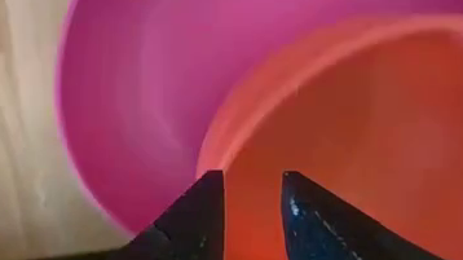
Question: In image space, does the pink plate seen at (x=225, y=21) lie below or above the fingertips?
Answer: above

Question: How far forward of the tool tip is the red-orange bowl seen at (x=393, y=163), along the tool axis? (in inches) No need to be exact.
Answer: 3

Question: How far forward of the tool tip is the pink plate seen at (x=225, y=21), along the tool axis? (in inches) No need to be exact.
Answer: 4

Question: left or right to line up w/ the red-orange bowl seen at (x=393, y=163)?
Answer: right

